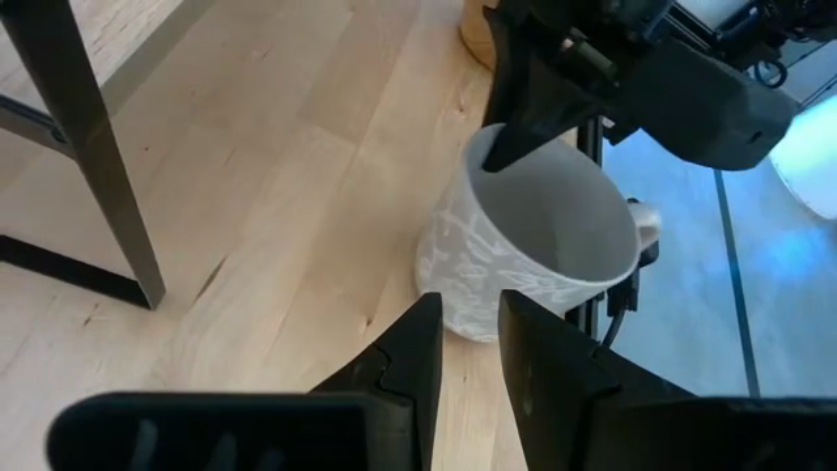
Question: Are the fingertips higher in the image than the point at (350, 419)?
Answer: Yes.

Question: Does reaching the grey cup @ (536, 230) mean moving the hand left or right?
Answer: Confirmed: right.

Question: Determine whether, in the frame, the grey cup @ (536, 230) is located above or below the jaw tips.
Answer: In the frame, the grey cup @ (536, 230) is above the jaw tips.

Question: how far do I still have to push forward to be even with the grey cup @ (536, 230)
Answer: About 6.1in, forward only.

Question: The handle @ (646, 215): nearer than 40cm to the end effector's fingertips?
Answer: yes

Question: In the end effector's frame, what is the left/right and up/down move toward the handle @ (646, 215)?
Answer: It's 6.0in right and 1.3in down.

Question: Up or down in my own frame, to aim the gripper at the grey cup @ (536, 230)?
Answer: You'd move down.

